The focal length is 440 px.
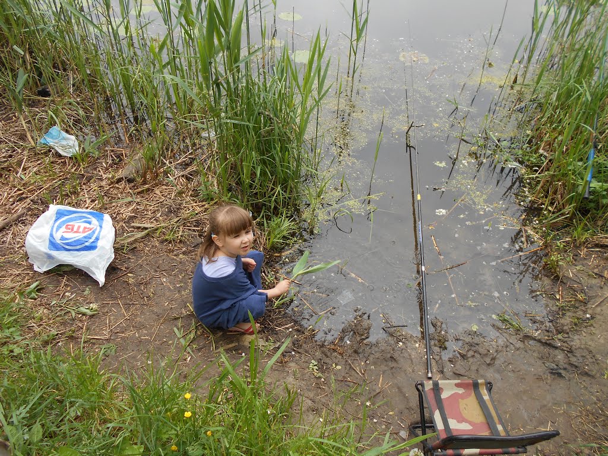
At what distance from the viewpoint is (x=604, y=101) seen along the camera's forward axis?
3082mm

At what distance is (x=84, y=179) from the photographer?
2809mm

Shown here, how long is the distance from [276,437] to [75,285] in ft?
4.36

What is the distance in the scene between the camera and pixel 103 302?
2229mm

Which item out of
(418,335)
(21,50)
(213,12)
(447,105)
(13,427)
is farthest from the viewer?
(447,105)

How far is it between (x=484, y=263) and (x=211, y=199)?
1.79 metres

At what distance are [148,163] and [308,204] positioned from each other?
1099 mm

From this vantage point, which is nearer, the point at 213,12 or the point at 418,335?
the point at 213,12

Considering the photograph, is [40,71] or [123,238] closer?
[123,238]

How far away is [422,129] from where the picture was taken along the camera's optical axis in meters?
3.68

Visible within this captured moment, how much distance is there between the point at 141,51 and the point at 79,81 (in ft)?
1.71

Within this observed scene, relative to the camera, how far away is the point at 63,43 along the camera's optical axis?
3.10 meters

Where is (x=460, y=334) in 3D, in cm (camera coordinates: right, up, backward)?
(85, -58, -238)

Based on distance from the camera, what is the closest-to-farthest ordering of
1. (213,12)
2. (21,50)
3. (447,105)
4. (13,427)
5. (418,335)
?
(13,427)
(213,12)
(418,335)
(21,50)
(447,105)

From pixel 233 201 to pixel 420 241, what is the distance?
47.2 inches

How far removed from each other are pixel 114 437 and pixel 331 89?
3231 millimetres

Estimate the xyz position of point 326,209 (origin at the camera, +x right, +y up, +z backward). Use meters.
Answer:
(0.16, 0.13, -3.05)

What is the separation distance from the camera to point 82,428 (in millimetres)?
1574

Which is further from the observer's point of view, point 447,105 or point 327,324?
point 447,105

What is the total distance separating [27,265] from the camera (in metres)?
2.29

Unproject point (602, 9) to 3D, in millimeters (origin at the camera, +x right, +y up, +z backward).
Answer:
(2064, 1513, -3016)

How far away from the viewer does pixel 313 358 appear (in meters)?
2.21

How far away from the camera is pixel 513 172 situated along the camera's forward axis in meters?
3.36
